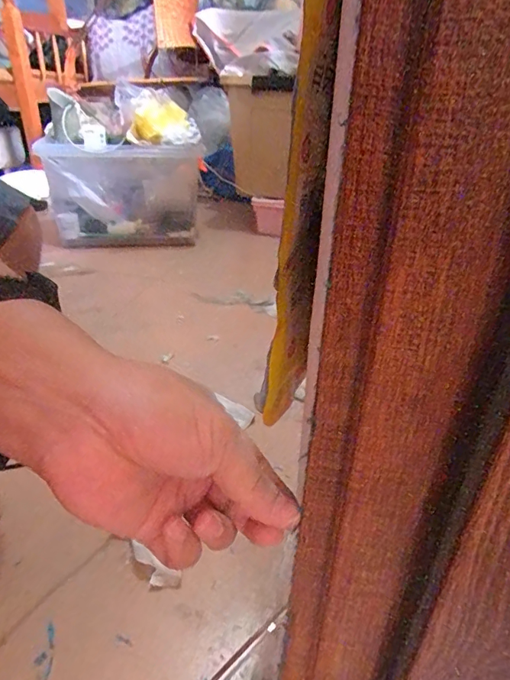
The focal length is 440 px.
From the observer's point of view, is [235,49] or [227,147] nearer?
[235,49]

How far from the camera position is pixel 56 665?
0.407 meters

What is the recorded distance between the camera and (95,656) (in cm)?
41.4

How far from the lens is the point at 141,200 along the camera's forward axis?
1.510 meters

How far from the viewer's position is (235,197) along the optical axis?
172.6cm

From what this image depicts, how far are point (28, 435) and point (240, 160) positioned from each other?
1.621 meters

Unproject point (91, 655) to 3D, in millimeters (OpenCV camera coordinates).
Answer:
(-152, 295, 414)

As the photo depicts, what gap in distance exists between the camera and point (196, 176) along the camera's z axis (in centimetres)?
155.7

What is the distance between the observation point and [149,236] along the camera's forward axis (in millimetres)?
1465

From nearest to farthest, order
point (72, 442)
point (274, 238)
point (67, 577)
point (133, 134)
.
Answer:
point (72, 442) → point (67, 577) → point (133, 134) → point (274, 238)

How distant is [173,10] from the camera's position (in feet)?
5.566

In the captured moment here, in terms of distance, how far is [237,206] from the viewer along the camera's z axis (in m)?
1.731

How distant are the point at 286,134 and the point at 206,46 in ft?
2.140

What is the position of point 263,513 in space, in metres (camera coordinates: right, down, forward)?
(0.004, 0.080, 0.205)

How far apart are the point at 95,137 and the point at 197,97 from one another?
4.050ft

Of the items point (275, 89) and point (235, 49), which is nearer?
point (275, 89)

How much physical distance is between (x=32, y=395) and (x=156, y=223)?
1.398 m

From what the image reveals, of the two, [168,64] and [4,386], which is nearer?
[4,386]

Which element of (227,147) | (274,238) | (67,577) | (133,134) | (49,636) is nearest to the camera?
(49,636)

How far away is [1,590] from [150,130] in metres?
1.192

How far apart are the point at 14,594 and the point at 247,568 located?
0.805ft

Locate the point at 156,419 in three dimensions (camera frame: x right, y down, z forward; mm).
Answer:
(-42, 33, 186)

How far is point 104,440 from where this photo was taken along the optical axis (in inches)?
7.18
